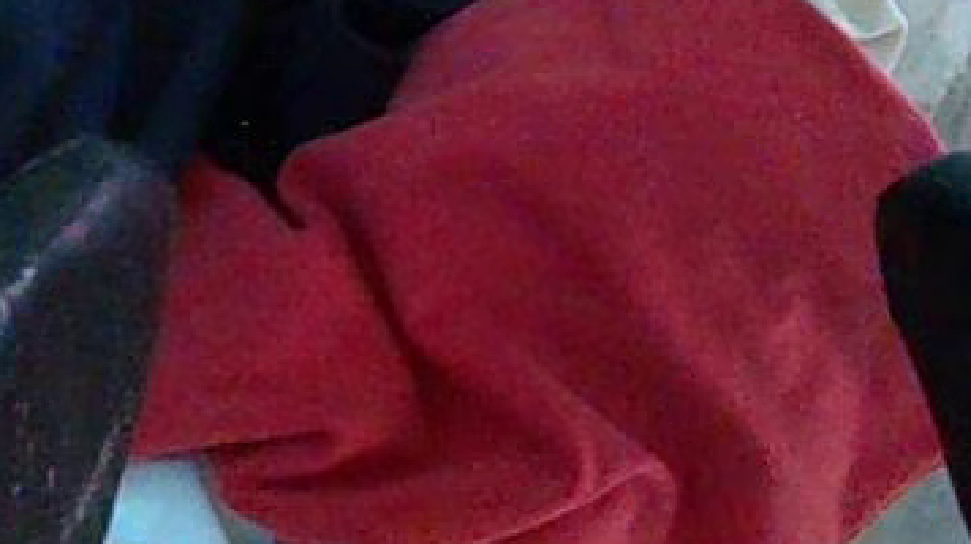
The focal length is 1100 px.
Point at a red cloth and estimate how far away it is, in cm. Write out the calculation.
Pixel: (550, 363)
Edge pixels: (386, 113), (869, 519)
Size in pixels = √((869 - 386)² + (519 - 113)²) = 631 px
True size ≈ 9.7 cm
Distance from the camera = focal length × true size / size in pixels = 1100 × 9.7 / 631 = 16.9 cm
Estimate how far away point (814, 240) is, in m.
0.162
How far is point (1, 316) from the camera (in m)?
0.067
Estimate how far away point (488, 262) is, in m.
0.165
